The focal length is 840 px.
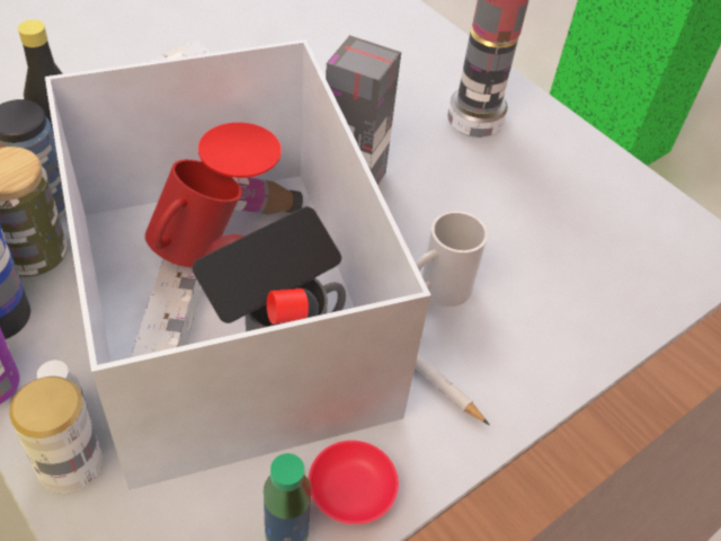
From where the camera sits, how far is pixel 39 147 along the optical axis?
98.6 cm

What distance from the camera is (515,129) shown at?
126.2cm

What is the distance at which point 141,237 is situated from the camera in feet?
3.509

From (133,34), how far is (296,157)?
42.0 cm

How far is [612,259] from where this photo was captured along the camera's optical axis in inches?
43.55

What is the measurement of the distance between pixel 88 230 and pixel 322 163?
12.40 inches

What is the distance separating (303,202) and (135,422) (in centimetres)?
45.1

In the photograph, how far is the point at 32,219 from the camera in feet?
3.115

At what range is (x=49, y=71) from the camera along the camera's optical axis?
0.996 meters

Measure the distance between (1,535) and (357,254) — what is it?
3.248 feet

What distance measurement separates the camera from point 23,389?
30.76 inches

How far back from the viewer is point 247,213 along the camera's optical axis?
110.9 centimetres

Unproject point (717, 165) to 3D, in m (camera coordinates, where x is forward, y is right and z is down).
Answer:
(2.309, 0.964, -0.285)

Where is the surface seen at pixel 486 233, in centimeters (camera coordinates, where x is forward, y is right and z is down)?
(98.1, 14.5, -4.2)

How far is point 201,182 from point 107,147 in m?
0.133

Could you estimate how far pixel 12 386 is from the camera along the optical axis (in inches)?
35.52

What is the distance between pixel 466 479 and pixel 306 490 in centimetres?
21.0

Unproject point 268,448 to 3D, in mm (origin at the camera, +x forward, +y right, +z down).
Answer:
(882, -96, 186)
